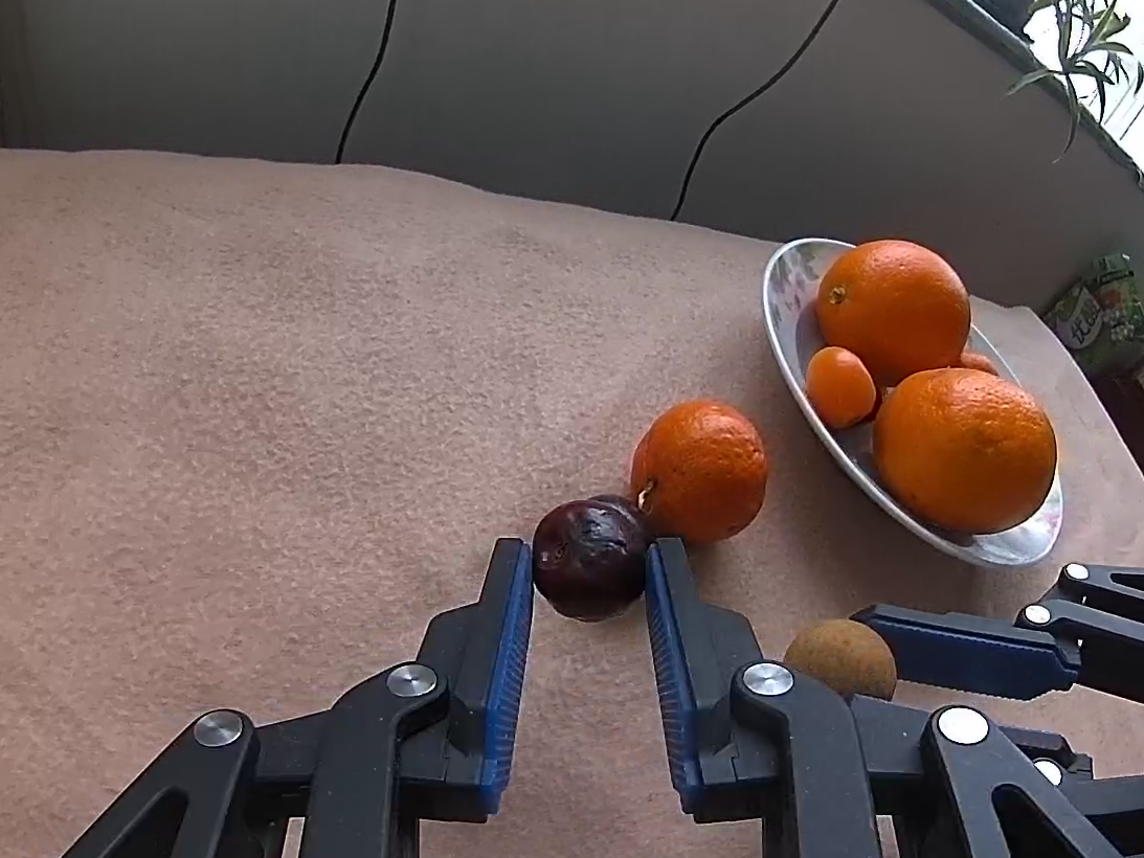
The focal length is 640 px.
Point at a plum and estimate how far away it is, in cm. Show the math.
Location: (587, 544)
Opposite edges: (591, 498), (591, 621)
Size in pixels = 621 - 498 = 123 px
Physical size ~ 2.4 cm
Distance = focal length * physical size / size in pixels = 640 * 2.4 / 123 = 12.5 cm
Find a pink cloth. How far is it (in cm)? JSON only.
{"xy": [128, 445], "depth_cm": 14.0}
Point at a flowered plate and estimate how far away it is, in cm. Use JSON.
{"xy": [797, 265], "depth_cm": 27.5}
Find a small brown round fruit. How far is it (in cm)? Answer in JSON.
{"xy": [837, 653], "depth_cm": 12.0}
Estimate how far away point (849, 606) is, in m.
0.20
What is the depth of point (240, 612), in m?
0.13
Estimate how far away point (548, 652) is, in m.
0.15
